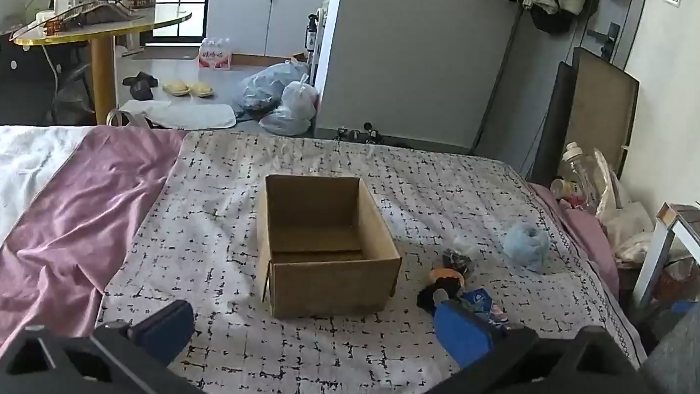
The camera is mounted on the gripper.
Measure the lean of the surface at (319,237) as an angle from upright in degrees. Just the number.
88
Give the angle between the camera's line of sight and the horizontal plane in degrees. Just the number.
33
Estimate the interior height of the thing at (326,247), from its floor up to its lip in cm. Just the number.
10
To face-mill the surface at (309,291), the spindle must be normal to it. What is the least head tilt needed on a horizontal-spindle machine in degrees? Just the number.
2
